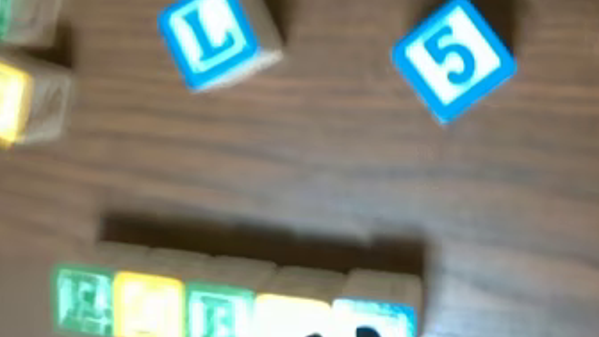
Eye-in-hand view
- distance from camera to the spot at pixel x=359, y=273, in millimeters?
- Looks like 235 millimeters.
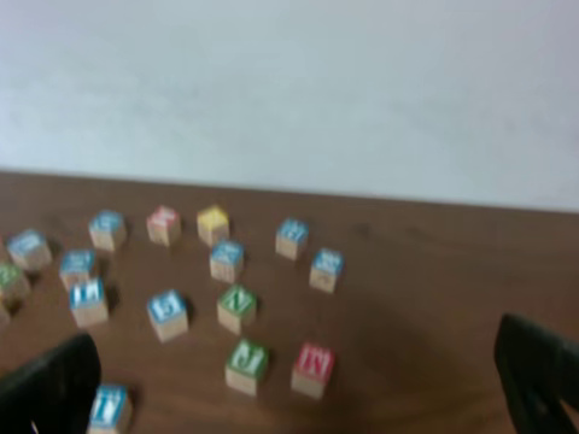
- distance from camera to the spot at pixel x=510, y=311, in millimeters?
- Looks like 460 millimeters.
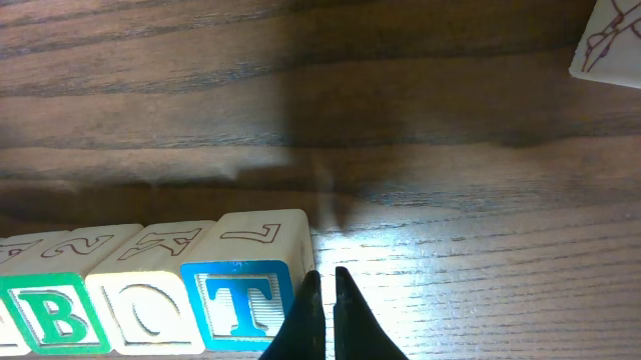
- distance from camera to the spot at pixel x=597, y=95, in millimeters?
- Looks like 87 millimeters.
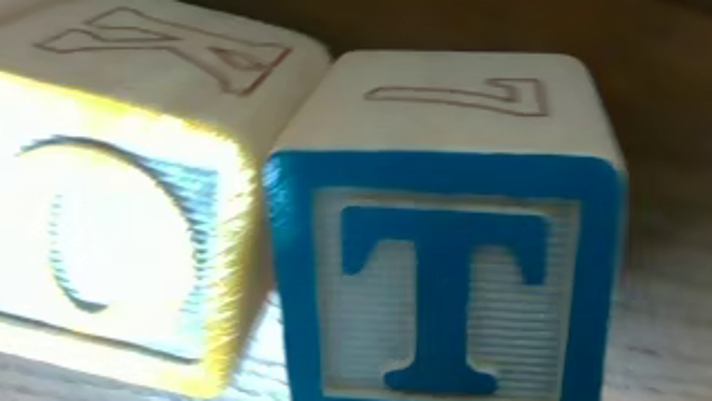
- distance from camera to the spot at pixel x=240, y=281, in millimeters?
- Looks like 69 millimeters.
